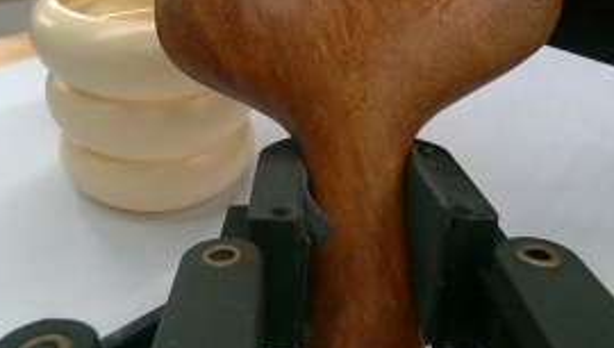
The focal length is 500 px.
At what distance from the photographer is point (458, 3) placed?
8.8 centimetres

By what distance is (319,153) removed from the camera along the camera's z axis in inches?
3.44

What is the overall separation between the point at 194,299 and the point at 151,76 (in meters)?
0.161

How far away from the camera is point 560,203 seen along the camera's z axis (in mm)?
290

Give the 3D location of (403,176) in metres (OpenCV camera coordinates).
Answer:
(0.017, 0.000, 0.087)

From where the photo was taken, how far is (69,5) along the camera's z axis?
0.231m

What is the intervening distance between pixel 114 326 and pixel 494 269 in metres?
0.175

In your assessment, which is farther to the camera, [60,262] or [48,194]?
[48,194]

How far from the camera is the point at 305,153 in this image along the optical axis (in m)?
0.089

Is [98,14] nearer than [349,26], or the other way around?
[349,26]

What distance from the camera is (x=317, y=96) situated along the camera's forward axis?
0.282 feet

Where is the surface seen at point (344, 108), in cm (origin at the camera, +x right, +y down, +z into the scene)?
(0.6, -1.1, 8.6)

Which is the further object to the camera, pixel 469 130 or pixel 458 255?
pixel 469 130

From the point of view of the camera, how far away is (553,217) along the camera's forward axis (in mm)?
279

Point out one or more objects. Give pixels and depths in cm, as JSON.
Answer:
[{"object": "cream cup", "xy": [135, 87], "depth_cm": 20.7}]

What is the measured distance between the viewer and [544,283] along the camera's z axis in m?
0.066

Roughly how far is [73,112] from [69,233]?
60 millimetres
